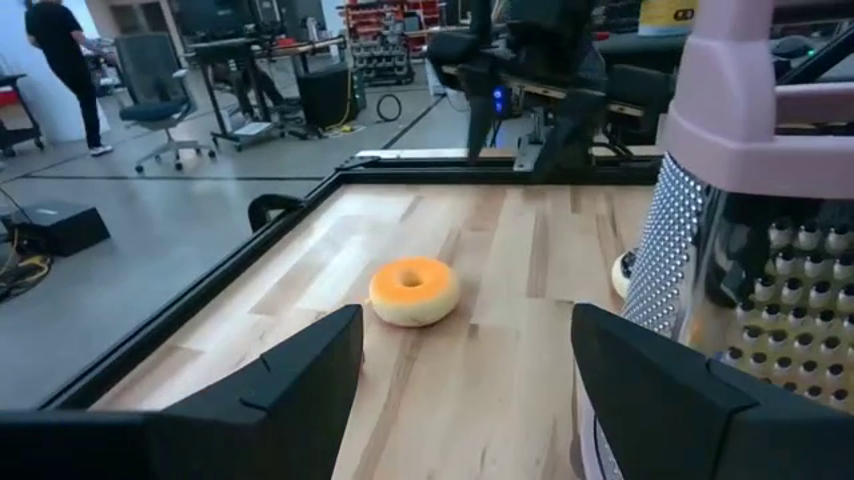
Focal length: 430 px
fingertip approach offset of the doughnut near (x=414, y=284) (millimeters): 272
L/R of the doughnut near (x=414, y=284) w.r.t. gripper: left
